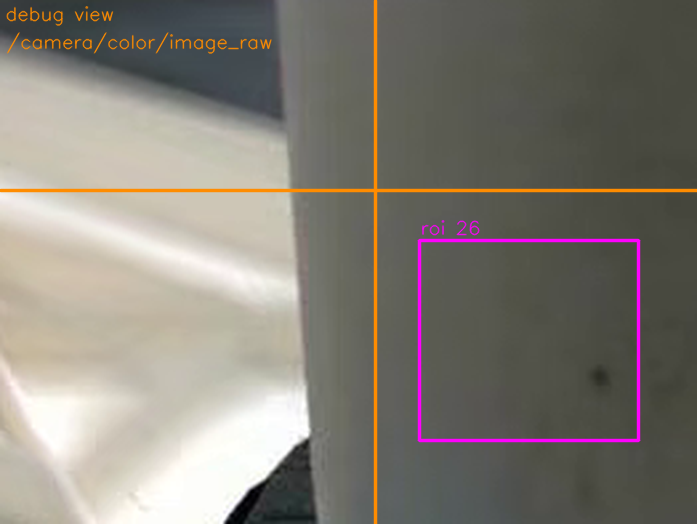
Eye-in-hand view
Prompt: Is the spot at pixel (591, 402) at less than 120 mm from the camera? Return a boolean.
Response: true

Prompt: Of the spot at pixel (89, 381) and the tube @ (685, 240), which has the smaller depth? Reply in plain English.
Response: Comparing the spot at pixel (89, 381) with the tube @ (685, 240), the nearer to the camera is the tube @ (685, 240).

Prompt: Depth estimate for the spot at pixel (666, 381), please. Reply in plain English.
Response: From the lens, the spot at pixel (666, 381) is about 50 mm away.

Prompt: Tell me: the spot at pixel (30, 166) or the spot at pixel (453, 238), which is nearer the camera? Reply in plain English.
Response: Checking the spot at pixel (30, 166) against the spot at pixel (453, 238), the one with less depth is the spot at pixel (453, 238).

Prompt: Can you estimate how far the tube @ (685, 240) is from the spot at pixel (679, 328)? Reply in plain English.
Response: Measured in 3D, the distance from the spot at pixel (679, 328) to the tube @ (685, 240) is 4 mm.

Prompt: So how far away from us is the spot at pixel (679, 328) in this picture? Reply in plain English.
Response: The distance between the lens and the spot at pixel (679, 328) is 50 mm.

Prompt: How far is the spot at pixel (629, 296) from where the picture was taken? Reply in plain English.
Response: Judging by eye, the spot at pixel (629, 296) is 50 mm from the camera.

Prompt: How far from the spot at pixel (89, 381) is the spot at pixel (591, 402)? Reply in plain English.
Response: The spot at pixel (591, 402) and the spot at pixel (89, 381) are 325 mm apart.

